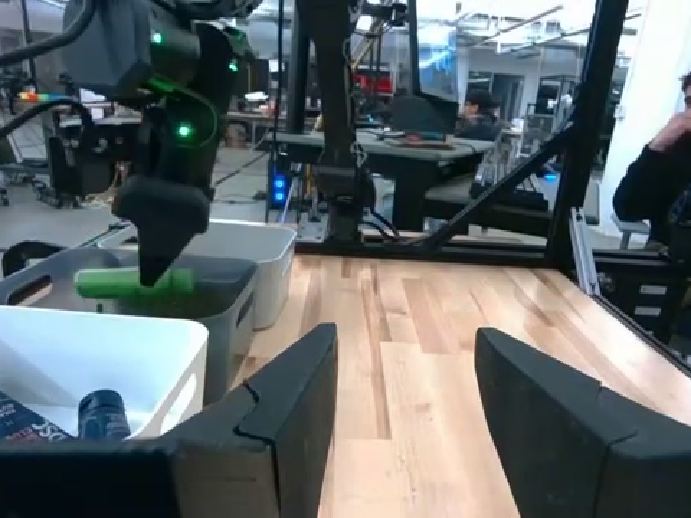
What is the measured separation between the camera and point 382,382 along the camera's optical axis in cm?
43.6

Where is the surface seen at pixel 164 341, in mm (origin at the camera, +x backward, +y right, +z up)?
(-358, -137, -63)

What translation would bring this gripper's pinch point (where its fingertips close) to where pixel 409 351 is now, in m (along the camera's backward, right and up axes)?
(-0.379, 0.053, -0.078)

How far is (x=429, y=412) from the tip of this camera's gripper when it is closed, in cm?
31.7

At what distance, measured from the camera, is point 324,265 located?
705 mm

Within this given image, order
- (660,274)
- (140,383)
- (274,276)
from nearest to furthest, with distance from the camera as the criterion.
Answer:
(140,383), (274,276), (660,274)

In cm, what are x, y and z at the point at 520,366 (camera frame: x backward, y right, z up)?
(-8.2, 3.1, -1.9)

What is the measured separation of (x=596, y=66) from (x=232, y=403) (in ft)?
2.53

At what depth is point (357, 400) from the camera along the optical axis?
410mm

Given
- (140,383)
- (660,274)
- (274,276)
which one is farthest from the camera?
(660,274)

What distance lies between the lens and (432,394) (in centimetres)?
42.2

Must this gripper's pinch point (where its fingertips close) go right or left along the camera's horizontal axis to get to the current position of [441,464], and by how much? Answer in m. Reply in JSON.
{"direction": "right", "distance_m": 0.057}

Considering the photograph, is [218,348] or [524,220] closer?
[218,348]

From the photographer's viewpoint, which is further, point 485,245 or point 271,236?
point 485,245

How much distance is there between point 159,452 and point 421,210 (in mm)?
1066

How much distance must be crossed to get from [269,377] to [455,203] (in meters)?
0.94

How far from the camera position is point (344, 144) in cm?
68.9

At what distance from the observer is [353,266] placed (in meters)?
0.71

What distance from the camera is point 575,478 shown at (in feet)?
0.21

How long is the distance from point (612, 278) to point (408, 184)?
0.50 meters

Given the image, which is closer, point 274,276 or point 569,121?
point 274,276

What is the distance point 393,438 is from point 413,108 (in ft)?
3.31

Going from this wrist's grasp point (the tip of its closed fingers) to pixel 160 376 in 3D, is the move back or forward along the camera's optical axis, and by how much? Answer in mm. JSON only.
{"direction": "forward", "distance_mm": 247}

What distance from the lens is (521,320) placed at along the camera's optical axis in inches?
22.01

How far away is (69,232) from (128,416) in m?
3.05

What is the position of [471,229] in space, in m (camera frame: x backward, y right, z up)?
(-0.878, 0.240, 0.056)

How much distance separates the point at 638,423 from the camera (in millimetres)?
60
